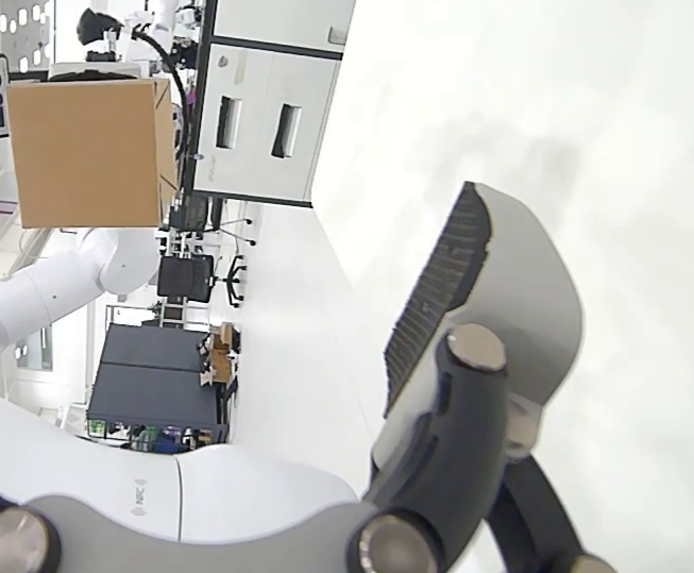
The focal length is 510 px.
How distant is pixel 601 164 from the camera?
0.329 metres

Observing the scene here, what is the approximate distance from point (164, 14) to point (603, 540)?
2.162 meters

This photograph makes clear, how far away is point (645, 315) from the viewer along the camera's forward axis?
0.979 feet

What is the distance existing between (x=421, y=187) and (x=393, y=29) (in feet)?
0.757

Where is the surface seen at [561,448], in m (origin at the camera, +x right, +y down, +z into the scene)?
(0.121, 0.093, 0.346)

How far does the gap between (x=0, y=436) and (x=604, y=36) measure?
1.876 ft

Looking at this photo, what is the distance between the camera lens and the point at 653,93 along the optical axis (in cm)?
29.5

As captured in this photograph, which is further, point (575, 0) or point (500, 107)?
point (500, 107)

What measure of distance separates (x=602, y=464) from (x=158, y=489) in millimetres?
357

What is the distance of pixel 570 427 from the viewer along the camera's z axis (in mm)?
341

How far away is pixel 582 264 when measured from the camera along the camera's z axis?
1.118 ft

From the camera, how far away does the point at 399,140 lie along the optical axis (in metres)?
0.587

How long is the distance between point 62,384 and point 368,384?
17.989 ft

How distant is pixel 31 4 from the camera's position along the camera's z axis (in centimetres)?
560.6

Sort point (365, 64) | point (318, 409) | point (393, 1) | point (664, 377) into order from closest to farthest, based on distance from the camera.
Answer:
point (664, 377) < point (393, 1) < point (365, 64) < point (318, 409)

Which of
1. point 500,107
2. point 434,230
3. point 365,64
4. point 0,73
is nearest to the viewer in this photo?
point 0,73

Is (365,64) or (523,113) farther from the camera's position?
(365,64)

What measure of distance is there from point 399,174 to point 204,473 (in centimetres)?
37.2

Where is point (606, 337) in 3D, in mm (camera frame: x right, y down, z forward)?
(138, 27, 321)

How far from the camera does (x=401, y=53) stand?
59.9cm

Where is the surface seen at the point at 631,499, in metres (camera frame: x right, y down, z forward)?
(0.136, 0.103, 0.297)

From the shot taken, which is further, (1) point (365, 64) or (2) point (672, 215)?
(1) point (365, 64)

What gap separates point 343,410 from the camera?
2.567 m
